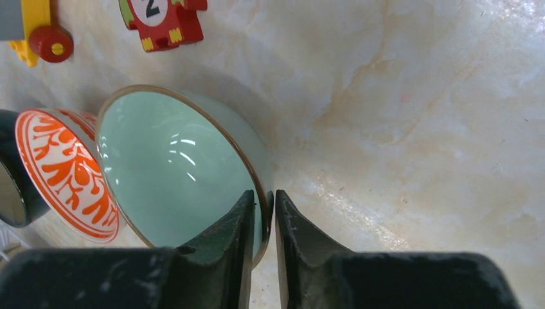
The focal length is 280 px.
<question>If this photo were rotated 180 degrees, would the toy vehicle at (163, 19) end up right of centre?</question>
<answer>yes</answer>
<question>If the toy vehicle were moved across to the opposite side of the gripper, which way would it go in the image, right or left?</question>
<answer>right</answer>
